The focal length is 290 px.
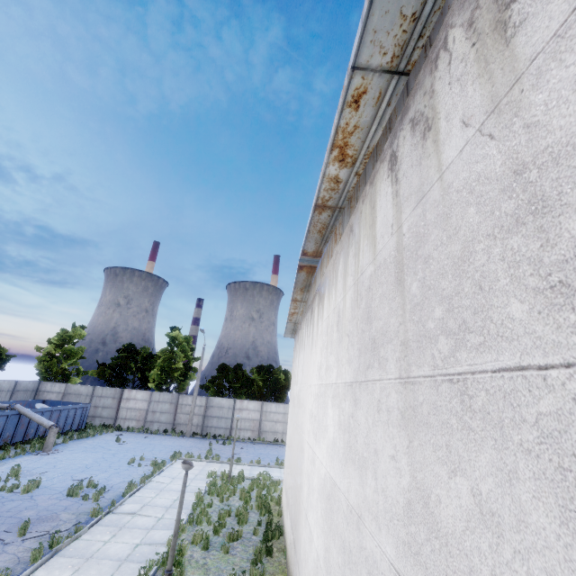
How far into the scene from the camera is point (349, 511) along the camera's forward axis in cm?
337

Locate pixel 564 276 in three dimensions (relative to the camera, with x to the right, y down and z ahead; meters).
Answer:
(1.06, -0.04, 1.10)

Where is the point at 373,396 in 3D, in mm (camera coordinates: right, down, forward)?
(885, 1128, 2996)

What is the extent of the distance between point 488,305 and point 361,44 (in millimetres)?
2649

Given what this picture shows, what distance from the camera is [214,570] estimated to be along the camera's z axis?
843 cm

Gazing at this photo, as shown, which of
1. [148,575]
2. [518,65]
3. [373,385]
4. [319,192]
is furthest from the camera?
[148,575]

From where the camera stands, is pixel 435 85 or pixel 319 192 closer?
pixel 435 85

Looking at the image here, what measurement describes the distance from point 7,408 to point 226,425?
56.3 feet

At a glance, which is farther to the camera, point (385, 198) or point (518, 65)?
point (385, 198)

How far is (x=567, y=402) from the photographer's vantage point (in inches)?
41.0

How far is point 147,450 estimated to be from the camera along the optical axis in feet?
70.2

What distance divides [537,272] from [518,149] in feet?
2.05

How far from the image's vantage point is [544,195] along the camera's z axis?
48.2 inches

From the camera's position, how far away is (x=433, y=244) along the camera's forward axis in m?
2.10

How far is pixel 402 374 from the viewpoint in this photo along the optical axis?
7.77ft

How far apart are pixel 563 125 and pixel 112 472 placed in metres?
21.2

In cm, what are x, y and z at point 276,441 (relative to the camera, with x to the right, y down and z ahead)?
(-114, 1552, 2912)

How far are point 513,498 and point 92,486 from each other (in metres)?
17.9

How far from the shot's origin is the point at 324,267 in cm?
742

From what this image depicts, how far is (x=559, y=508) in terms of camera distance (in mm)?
1031

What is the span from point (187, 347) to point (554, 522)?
35229mm

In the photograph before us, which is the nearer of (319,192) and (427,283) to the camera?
(427,283)

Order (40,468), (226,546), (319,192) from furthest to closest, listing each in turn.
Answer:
(40,468) > (226,546) > (319,192)
